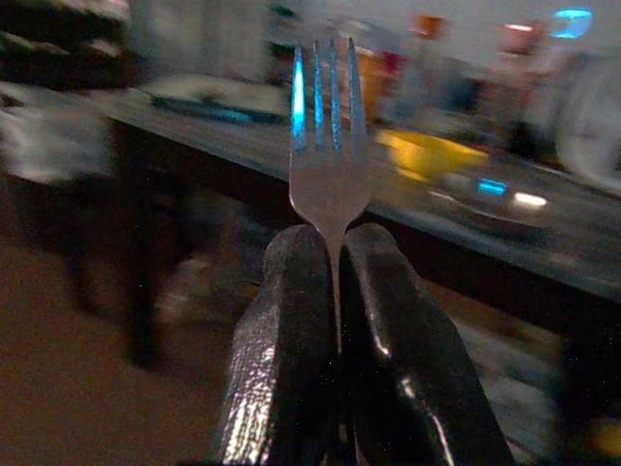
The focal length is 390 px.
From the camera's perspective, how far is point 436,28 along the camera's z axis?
816mm

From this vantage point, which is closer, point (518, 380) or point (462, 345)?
point (462, 345)

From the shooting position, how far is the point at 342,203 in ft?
0.351

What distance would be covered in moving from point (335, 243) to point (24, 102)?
126.9 centimetres

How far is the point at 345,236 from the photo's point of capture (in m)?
0.097

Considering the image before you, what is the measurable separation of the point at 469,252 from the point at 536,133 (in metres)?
0.596

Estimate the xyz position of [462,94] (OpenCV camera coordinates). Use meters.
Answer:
(0.375, -0.320, 0.954)

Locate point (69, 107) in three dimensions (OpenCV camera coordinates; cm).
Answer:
(-65.6, -32.4, 107.4)

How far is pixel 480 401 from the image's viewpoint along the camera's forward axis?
0.187 feet

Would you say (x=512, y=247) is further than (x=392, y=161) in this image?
No

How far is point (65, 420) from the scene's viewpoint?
0.867 metres

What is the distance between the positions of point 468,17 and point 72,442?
1314mm

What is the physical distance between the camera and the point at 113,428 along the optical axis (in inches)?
34.07

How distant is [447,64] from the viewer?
97.0cm

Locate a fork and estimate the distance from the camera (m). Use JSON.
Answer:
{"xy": [331, 184], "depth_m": 0.111}

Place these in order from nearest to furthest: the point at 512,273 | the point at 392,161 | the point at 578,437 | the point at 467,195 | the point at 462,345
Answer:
the point at 462,345 < the point at 512,273 < the point at 467,195 < the point at 392,161 < the point at 578,437

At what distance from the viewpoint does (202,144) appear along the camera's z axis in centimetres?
59.8

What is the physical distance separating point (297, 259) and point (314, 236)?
0.049 feet
